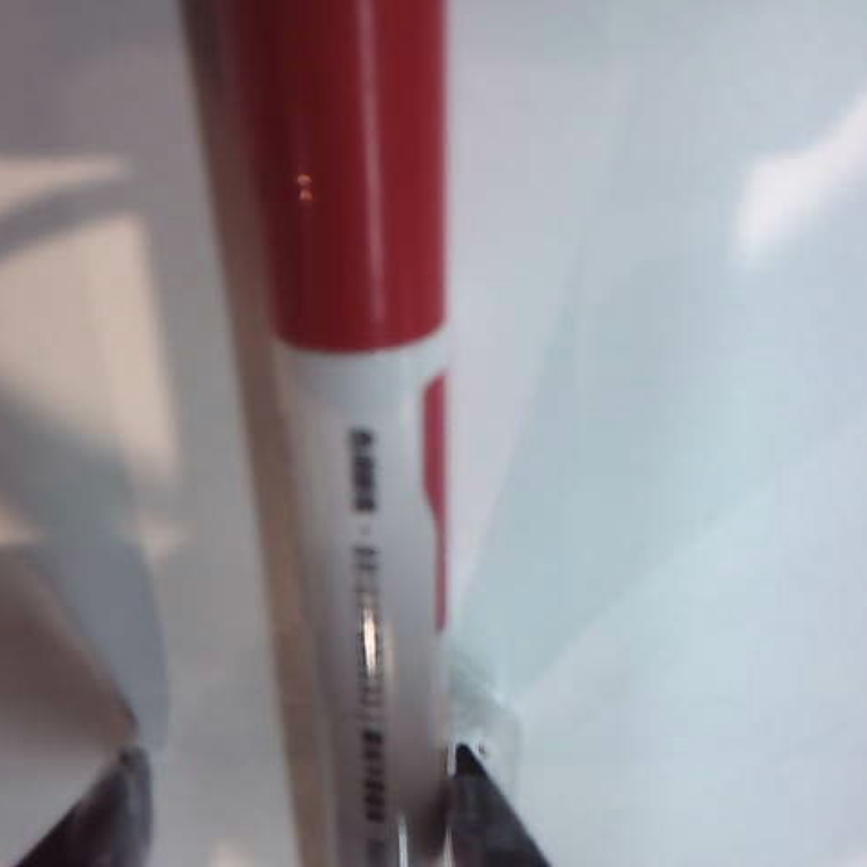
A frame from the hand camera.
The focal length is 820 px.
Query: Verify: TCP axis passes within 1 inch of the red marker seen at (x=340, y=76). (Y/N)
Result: N
